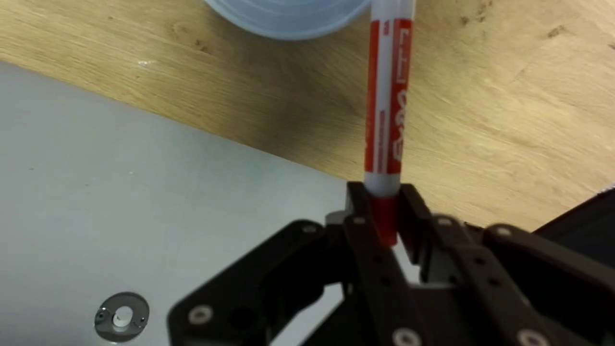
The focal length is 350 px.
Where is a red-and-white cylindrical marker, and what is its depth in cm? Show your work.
Pixel: (394, 75)
Edges: (366, 120), (403, 122)
Size in pixels = sqrt((403 - 366)^2 + (122 - 120)^2) = 37 px
Real size: about 1.5 cm
Distance = focal length * real size / size in pixels = 350 * 1.5 / 37 = 14.2 cm
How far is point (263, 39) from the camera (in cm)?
30.1
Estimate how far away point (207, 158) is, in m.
0.631
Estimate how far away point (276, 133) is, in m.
0.374
